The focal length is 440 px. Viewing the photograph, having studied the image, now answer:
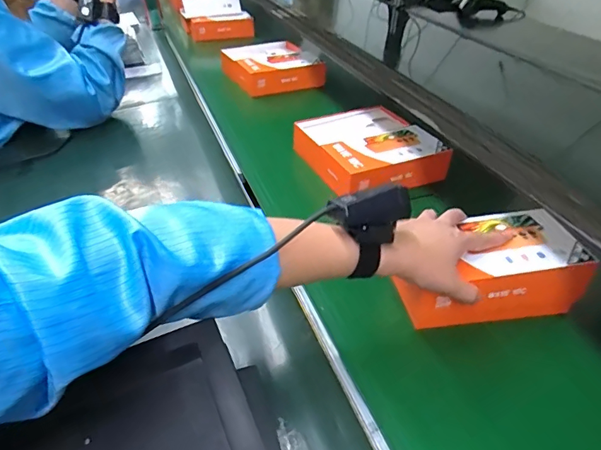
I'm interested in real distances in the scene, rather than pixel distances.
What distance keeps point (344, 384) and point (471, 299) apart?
0.492 ft

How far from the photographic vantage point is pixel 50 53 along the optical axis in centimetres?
76.0

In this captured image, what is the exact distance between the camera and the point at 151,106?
0.947 metres

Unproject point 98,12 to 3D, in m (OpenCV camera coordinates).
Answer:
(-0.398, -0.418, 0.855)

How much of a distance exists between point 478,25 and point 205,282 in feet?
5.835

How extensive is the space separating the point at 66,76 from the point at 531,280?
0.779 m

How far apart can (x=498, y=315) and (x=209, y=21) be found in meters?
1.199

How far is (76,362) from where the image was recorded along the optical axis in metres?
0.260

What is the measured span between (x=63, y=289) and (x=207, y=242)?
106 mm

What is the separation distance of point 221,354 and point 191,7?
4.214 feet

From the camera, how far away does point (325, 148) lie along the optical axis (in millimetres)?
700

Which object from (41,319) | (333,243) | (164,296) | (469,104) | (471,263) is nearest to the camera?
(41,319)

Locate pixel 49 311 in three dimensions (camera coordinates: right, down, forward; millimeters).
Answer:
(-141, 49, 243)

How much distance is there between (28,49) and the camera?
73.9 centimetres

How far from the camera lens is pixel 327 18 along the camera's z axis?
2629mm

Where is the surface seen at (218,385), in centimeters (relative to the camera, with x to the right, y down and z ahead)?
(-6.1, 11.9, 32.7)

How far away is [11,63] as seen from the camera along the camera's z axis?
2.380 feet

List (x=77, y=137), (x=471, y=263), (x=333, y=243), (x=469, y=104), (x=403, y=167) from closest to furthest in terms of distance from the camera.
(x=333, y=243)
(x=471, y=263)
(x=403, y=167)
(x=77, y=137)
(x=469, y=104)

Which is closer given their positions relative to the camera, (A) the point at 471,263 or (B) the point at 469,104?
(A) the point at 471,263

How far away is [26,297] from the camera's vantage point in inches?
9.26

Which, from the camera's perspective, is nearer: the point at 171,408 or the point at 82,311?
the point at 82,311

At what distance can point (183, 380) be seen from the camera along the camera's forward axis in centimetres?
34.3

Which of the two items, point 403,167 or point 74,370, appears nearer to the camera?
point 74,370
